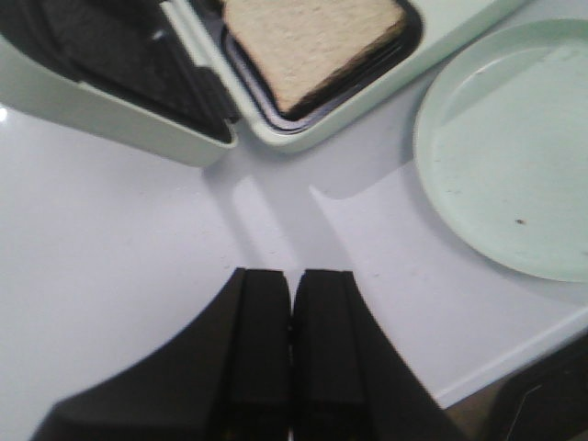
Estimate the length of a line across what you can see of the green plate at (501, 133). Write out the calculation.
True size ≈ 17.0 cm
Opposite edges: (501, 31), (501, 263)
Apparent size = 263 - 31 = 232 px
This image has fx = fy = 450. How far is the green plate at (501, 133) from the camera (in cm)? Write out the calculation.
Distance from the camera = focal length * true size / apparent size = 450 * 17.0 / 232 = 33.0 cm
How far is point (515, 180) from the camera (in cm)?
32.4
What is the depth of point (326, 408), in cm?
7.1
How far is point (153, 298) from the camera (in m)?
0.404
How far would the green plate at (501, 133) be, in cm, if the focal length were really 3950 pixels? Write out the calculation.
Distance from the camera = focal length * true size / apparent size = 3950 * 17.0 / 232 = 289.4 cm
